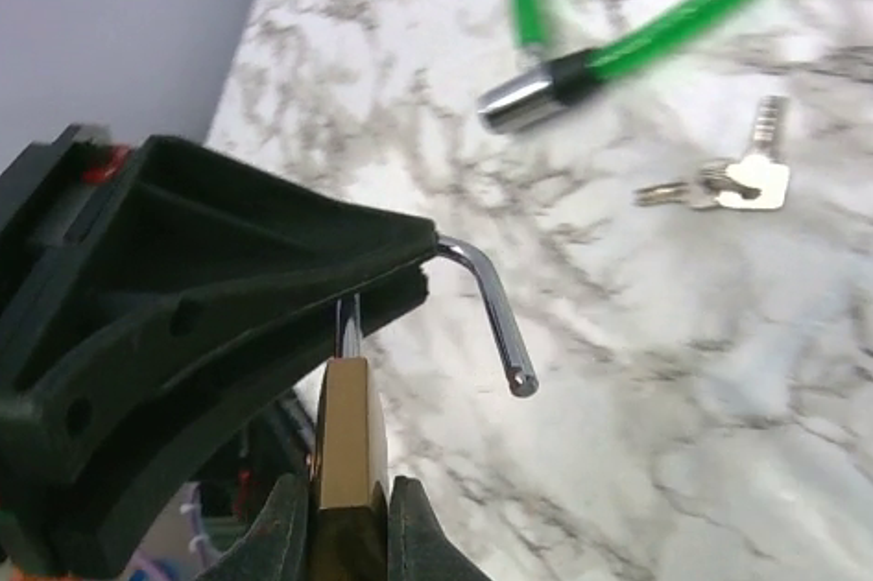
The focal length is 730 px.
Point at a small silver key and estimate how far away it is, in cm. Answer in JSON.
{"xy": [761, 170], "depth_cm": 26.5}
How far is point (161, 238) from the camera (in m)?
0.180
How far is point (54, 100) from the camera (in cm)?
61.1
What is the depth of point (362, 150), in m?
0.461
